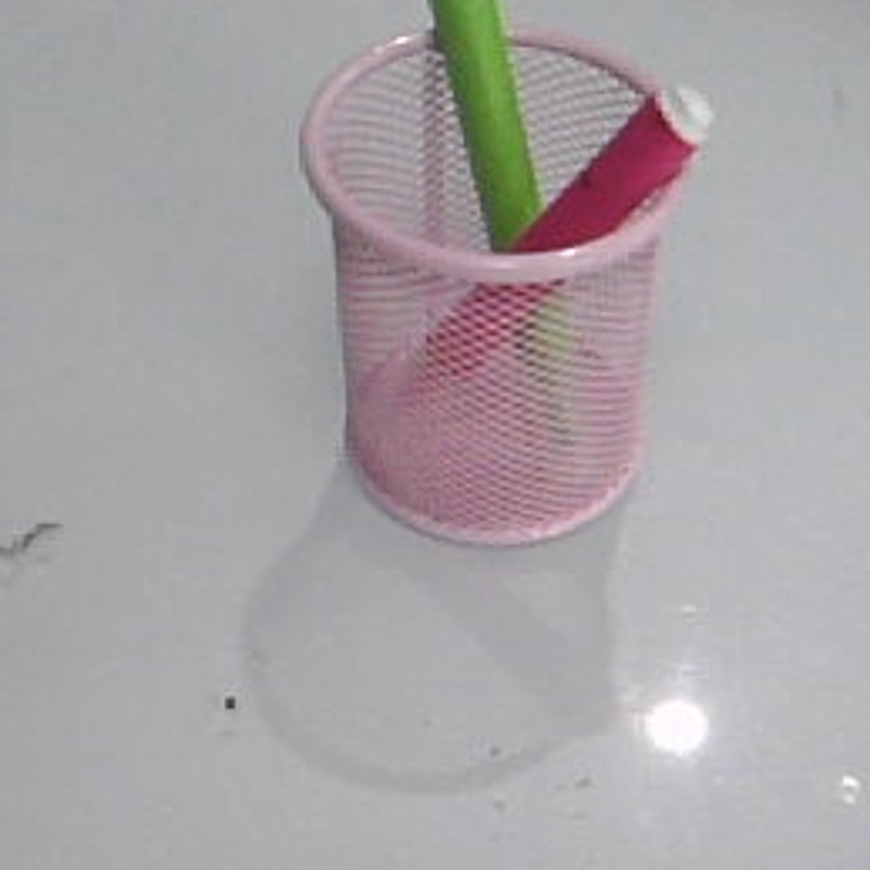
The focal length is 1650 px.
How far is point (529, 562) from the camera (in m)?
0.437
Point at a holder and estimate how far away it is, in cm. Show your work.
Location: (495, 347)
Opposite edges: (337, 255), (650, 315)
Apparent span = √((650 - 337)² + (315 - 255)²) = 319 px
Physical span ≈ 7.6 cm
Depth = focal length × physical span / apparent span = 1650 × 7.6 / 319 = 39.3 cm
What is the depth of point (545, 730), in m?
0.407
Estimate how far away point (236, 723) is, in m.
0.400
